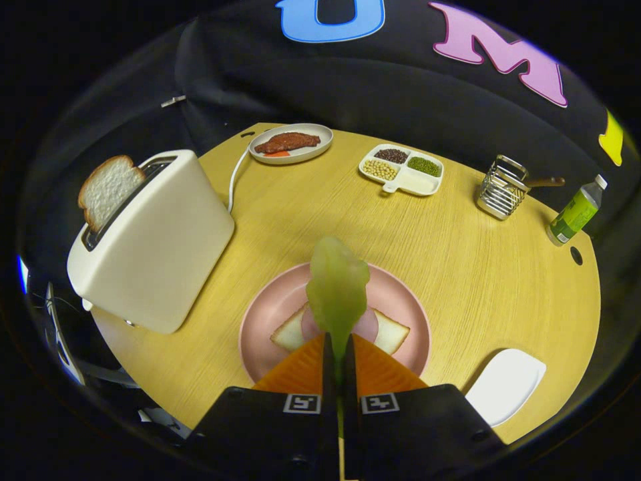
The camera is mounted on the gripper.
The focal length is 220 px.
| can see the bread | true |
